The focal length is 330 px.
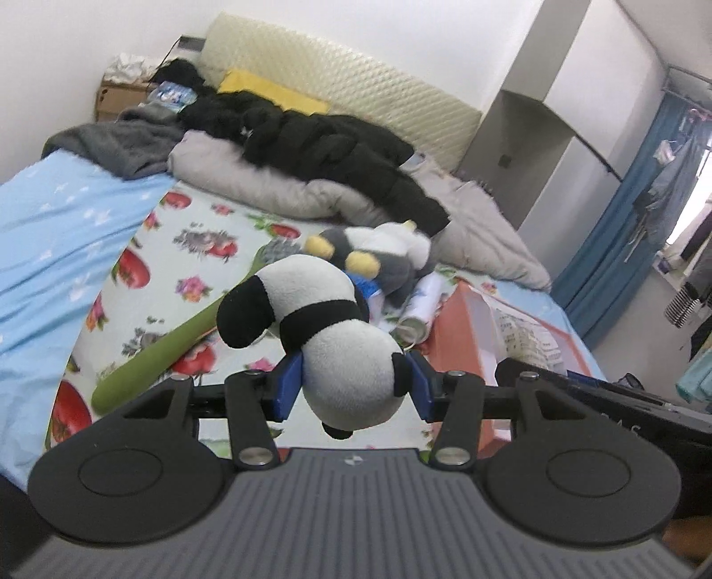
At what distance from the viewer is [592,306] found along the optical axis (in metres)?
2.036

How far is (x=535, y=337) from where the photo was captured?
0.193 m

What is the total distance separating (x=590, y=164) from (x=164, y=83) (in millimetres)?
2681

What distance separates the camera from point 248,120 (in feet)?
2.526

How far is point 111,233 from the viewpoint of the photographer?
460mm

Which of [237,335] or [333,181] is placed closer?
[237,335]

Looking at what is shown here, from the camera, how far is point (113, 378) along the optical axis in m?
0.272

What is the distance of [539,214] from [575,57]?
43.41 inches

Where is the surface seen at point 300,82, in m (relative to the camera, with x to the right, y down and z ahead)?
(-0.324, -1.173, 1.712)

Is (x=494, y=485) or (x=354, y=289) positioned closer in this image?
(x=494, y=485)

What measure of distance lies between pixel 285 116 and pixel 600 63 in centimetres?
201.5

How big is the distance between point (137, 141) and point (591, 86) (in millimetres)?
2323

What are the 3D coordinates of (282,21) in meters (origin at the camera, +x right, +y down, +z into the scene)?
(-0.435, -1.558, 1.521)

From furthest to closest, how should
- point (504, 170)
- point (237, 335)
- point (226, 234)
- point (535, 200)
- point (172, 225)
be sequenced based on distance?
point (504, 170)
point (535, 200)
point (226, 234)
point (172, 225)
point (237, 335)

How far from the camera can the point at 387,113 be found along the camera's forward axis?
1.884 metres

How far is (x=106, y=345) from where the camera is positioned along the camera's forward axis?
0.308 m

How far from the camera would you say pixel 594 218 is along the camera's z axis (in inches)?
81.17

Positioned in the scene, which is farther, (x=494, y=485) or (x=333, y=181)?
(x=333, y=181)

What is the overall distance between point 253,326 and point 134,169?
71.8 cm

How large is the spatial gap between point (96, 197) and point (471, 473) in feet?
2.460

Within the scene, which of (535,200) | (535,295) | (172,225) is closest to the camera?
(172,225)

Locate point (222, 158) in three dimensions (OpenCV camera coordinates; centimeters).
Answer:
(-33.9, -31.1, 76.7)

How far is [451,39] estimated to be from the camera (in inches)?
66.28
